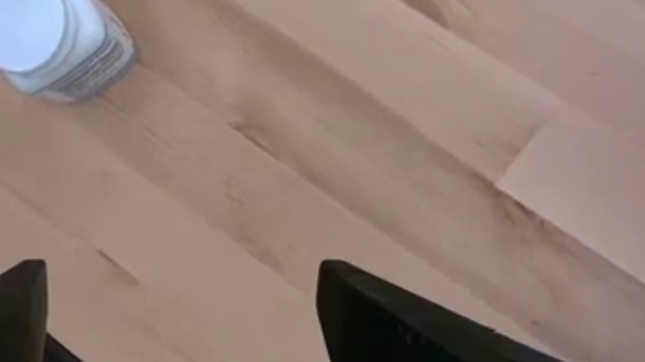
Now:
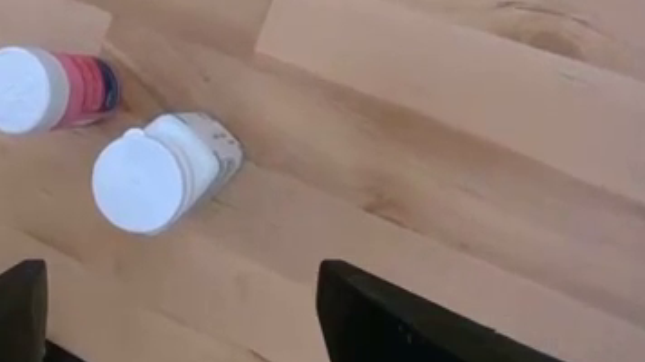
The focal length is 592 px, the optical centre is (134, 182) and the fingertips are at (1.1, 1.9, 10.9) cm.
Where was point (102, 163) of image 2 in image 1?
out of view
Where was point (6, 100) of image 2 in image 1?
out of view
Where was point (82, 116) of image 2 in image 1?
out of view
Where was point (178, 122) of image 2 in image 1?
out of view
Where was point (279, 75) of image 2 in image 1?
out of view
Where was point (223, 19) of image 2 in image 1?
out of view
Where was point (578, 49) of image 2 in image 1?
[444, 17]
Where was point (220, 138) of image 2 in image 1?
[115, 24]
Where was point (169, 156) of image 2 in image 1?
out of view
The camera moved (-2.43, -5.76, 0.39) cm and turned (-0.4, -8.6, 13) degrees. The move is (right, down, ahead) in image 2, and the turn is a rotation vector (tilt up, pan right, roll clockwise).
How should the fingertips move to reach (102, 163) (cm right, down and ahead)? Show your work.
Same point in image 1: out of view, so can't triangulate
Depth ≈ 23.8 cm
Right of the camera = (x − centre x) × depth / focal length = (102 − 134) × 23.8 / 592 = -1.3 cm
Down from the camera = (y − centre y) × depth / focal length = (163 − 182) × 23.8 / 592 = -0.8 cm
From the fingertips = (right, down, depth) − fingertips = (-1.3, -0.8, 23.8) − (1.1, 1.9, 10.9) = (-2.4, -2.7, 12.9) cm
Is that point where the fingertips would close? no
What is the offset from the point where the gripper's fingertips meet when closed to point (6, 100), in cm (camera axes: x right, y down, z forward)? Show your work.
Same point in image 1: out of view, so can't triangulate
Depth ≈ 25.8 cm
Right of the camera = (x − centre x) × depth / focal length = (6 − 134) × 25.8 / 592 = -5.6 cm
Down from the camera = (y − centre y) × depth / focal length = (100 − 182) × 25.8 / 592 = -3.6 cm
From the fingertips = (right, down, depth) − fingertips = (-5.6, -3.6, 25.8) − (1.1, 1.9, 10.9) = (-6.7, -5.5, 14.9) cm
Is that point where the fingertips would close? no
